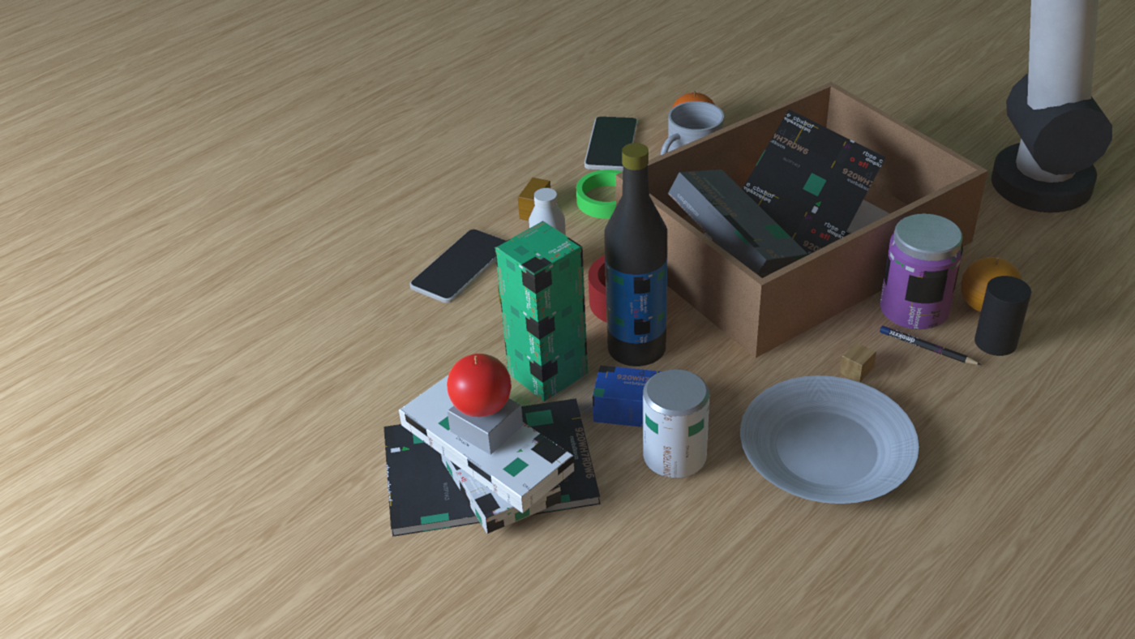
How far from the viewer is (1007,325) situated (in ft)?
4.926

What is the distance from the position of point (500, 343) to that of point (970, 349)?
1.975ft

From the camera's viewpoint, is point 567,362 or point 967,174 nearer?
point 567,362

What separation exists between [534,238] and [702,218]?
0.279 metres

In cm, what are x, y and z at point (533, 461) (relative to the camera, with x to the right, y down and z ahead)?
(-3.7, 15.7, 134.3)

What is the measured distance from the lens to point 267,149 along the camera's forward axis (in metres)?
1.973

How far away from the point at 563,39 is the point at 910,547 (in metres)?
1.231

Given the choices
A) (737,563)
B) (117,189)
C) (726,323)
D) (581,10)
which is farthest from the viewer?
(581,10)

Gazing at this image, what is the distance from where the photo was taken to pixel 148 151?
1985 mm

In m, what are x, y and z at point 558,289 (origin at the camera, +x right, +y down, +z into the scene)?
(-0.011, -0.034, 1.418)

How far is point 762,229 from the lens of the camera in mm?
1583

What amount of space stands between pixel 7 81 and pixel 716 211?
4.495 ft

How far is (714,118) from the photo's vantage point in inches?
73.50

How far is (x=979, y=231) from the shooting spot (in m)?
1.730

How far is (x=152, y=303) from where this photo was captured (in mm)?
1687

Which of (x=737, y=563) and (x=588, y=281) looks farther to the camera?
(x=588, y=281)

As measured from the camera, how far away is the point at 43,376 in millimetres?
1583
